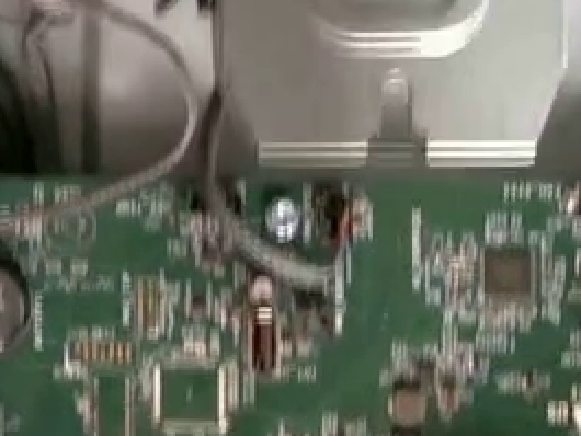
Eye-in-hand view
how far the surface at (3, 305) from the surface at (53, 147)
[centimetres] Approximately 4.4 cm
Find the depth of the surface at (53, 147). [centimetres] Approximately 21.7 cm
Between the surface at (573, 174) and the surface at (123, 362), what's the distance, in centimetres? Approximately 12.0 cm
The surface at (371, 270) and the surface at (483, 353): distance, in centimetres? Approximately 3.2 cm
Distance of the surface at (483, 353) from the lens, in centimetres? Approximately 21.8 cm
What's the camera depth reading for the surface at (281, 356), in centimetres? Approximately 21.0 cm
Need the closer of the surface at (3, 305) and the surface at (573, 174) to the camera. The surface at (3, 305)
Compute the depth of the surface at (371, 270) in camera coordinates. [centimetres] Approximately 21.3 cm
